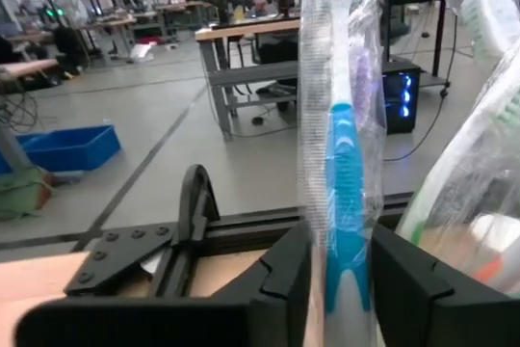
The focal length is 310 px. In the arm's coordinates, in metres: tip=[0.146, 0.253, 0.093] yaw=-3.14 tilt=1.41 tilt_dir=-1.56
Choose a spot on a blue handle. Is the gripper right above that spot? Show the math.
Blue handle: at (342, 164)
Going straight down, the gripper lands at: (334, 231)
Offset right in the picture: about 0.003 m
Offset up in the picture: about -0.001 m
Picture right, in the arm's axes = (cos(yaw), sin(yaw)) = (cos(-3.14), sin(-3.14)) = (-1.000, -0.002)
Picture up, in the arm's axes = (-sin(yaw), cos(yaw)) = (0.002, -1.000)
Move = offset right * picture right + offset up * picture up = 0.003 * (-1.000, -0.002) + (-0.001) * (0.002, -1.000) = (-0.003, 0.001) m
New position = tip + move = (0.146, 0.253) + (-0.003, 0.001) = (0.143, 0.254) m
Distance to move = sqrt((-0.003)^2 + 0.001^2) = 0.003 m
Lined up (within 0.02 m)? 0.003 < 0.02, so yes
